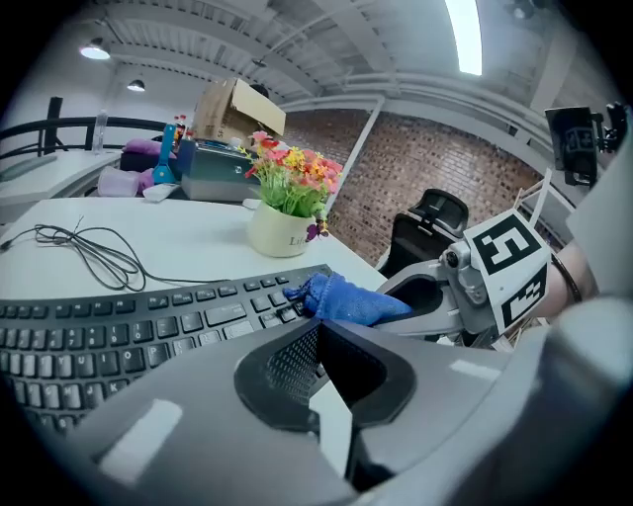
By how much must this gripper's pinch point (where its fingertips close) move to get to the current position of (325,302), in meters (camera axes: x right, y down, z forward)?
(-0.001, -0.002, 0.027)

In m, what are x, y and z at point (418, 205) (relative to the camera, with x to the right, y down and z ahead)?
(0.591, -0.262, 0.763)

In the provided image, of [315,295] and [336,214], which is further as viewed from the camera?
[336,214]

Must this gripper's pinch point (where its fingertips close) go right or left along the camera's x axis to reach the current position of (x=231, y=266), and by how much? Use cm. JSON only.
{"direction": "left", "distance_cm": 12.7}

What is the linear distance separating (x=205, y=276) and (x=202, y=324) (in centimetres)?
8.4

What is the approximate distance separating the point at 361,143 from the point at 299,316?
8.124 ft

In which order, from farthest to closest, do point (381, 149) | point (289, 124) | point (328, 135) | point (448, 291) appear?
1. point (289, 124)
2. point (328, 135)
3. point (381, 149)
4. point (448, 291)

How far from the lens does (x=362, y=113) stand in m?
1.897

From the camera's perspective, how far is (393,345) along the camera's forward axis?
6.1 cm

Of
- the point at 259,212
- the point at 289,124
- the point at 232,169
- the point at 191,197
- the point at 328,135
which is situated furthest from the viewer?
the point at 289,124

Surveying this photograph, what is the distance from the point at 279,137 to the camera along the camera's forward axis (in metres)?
0.782

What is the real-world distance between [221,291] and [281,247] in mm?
136

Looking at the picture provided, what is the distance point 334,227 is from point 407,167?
4.529 feet

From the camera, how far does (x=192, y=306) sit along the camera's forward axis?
94 mm

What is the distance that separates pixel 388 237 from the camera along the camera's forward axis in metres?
1.862

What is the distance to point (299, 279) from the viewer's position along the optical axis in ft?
0.617

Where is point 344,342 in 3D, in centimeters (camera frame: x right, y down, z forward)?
(1.5, 5.3, 7.6)

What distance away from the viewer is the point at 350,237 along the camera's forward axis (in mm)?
2230

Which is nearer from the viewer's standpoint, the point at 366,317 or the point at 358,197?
the point at 366,317

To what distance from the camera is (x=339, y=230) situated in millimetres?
2344

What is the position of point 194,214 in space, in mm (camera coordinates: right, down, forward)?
(-247, -69, 243)

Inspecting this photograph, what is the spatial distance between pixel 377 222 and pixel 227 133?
1886 millimetres

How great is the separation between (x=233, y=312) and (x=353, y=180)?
2.387 meters

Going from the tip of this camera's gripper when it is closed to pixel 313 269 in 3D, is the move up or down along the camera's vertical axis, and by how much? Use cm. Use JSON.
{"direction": "up", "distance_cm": 2.4}

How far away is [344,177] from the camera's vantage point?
2.136m

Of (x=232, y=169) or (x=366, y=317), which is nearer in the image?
(x=366, y=317)

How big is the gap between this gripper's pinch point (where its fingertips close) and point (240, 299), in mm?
81
